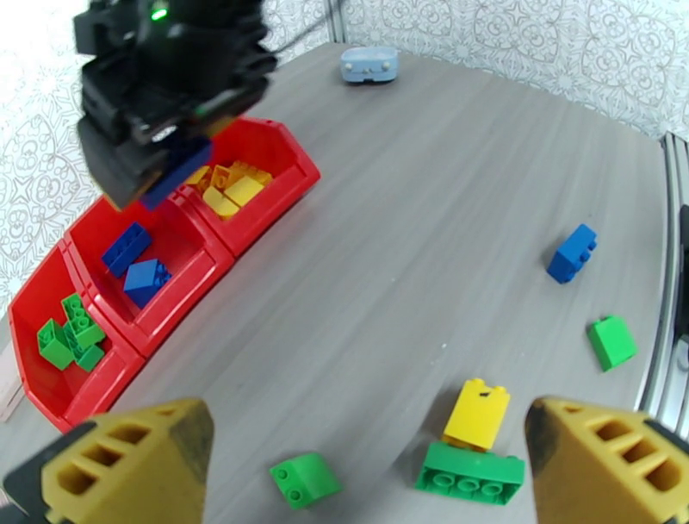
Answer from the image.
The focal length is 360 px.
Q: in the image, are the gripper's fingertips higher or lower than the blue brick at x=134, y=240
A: lower
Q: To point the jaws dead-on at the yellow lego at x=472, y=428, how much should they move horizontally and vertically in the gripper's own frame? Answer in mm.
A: right by 66 mm; down by 99 mm
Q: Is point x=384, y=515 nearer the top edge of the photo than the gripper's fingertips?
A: no
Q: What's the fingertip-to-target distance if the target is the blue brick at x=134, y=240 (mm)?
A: approximately 357 mm
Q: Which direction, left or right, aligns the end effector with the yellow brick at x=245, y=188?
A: left
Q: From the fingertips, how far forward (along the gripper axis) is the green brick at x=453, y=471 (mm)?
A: approximately 37 mm
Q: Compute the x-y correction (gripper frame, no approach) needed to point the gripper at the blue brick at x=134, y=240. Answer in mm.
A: left by 250 mm; down by 60 mm
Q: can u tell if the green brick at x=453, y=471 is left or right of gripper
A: right
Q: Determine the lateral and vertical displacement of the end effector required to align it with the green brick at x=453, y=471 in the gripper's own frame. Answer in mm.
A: right by 51 mm; down by 107 mm
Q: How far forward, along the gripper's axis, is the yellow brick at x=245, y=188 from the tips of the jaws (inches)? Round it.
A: approximately 11 in
